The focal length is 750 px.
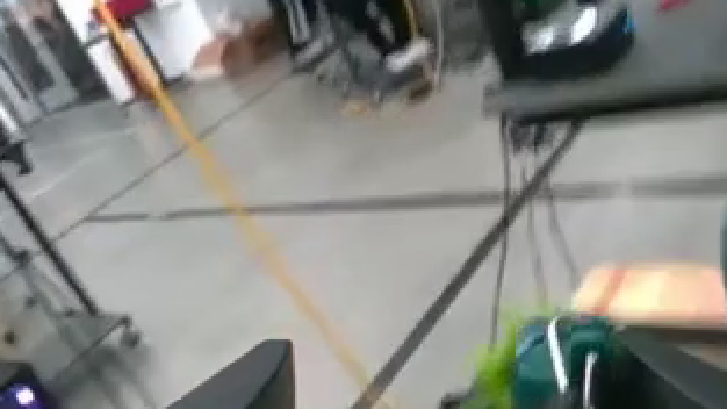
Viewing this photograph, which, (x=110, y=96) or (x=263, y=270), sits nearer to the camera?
(x=263, y=270)

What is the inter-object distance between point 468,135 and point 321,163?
1109 mm

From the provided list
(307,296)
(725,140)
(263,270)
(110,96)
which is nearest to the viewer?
(725,140)

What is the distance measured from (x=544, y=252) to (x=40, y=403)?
6.283 ft

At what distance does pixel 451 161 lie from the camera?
4173mm

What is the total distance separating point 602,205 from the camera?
302.7cm

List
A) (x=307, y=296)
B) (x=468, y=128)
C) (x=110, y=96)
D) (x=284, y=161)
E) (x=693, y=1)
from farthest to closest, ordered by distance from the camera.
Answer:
(x=110, y=96), (x=284, y=161), (x=468, y=128), (x=307, y=296), (x=693, y=1)

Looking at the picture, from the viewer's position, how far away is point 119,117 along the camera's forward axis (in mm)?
6458

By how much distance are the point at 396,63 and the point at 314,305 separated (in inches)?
105.27

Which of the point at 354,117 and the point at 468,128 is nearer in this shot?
the point at 468,128

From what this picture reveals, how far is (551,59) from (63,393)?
3.168m

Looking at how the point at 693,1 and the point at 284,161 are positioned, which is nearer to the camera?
the point at 693,1

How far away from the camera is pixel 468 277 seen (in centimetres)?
300.1

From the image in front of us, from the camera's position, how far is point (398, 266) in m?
3.323

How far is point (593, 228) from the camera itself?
2.892 metres

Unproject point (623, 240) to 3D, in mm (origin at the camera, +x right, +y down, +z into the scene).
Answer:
(951, 133, 2728)

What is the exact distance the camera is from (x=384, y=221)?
383.9 cm

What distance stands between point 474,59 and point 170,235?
8.358ft

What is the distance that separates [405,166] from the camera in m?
4.392

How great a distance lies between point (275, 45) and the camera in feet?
21.971

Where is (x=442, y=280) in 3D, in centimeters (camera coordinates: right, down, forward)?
(32.3, 30.9, 305.6)

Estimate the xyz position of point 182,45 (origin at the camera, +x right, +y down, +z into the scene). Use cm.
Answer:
(-158.6, -139.0, 665.5)

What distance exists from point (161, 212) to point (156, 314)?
5.368 ft
